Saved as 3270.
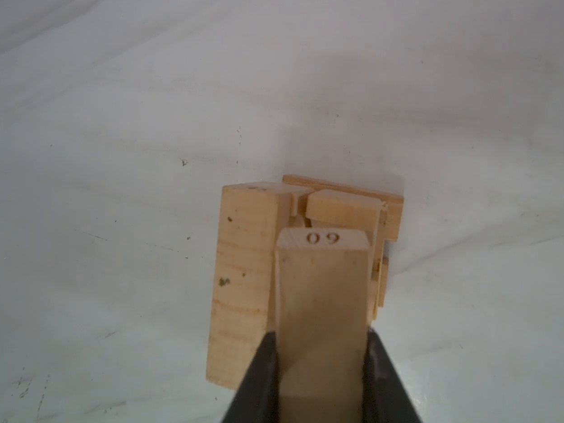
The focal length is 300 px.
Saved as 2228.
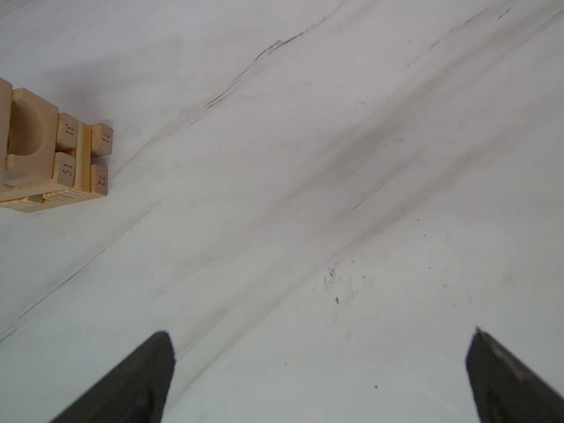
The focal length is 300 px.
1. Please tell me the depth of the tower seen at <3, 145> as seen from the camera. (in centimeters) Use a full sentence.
The tower seen at <3, 145> has a depth from the camera of 22.7 cm.
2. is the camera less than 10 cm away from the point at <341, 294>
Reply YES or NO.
NO
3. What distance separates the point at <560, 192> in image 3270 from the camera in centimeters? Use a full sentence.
The camera is separated from the point at <560, 192> in image 3270 by 14.9 cm.
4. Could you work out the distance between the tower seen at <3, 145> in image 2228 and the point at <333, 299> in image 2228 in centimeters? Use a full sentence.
The tower seen at <3, 145> in image 2228 and the point at <333, 299> in image 2228 sit about 25.1 cm from each other.
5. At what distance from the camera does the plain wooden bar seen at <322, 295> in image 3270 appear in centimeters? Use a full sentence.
The scene depth at the plain wooden bar seen at <322, 295> in image 3270 is 8.1 cm.
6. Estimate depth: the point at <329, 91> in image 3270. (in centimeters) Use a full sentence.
The distance from the camera to the point at <329, 91> in image 3270 is 18.8 cm.
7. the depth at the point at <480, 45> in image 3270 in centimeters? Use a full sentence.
In camera coordinates, the point at <480, 45> in image 3270 has a depth of 15.3 cm.
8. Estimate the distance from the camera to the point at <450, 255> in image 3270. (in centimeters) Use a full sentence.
The camera's distance to the point at <450, 255> in image 3270 comes out to 17.4 cm.
